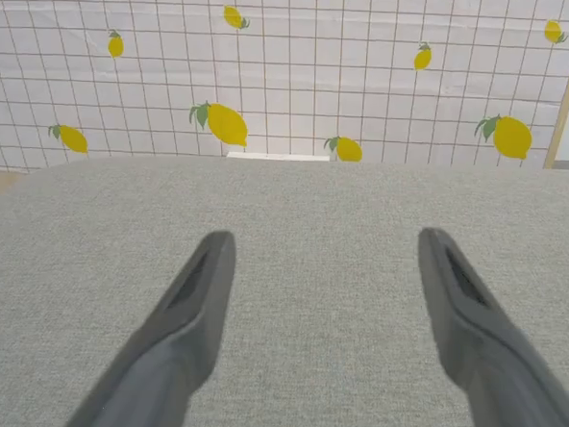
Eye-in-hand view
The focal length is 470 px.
### Under 20 inches from the camera, the lemon-patterned board @ x=258, y=28? (Y/N)
N

### Distance from the spot at pixel x=144, y=138 to the lemon-patterned board @ x=258, y=28 in inches? Number only.
13.4

### What distance is the spot at pixel x=381, y=259 from the camera at in inches? Number only.
12.9

### Estimate how far the spot at pixel x=384, y=187 lies from the spot at pixel x=381, y=259 in the physical scene. (in inches) Number only.
4.5

### Tell me how far into the scene the spot at pixel x=384, y=187 sits, measured from the camera. (in inches) Number only.
16.7

### I'd like the distance from the camera to the spot at pixel x=193, y=301. (in inches) Number only.
3.6

### Range to the spot at pixel x=144, y=138 in inches? Number only.
40.4

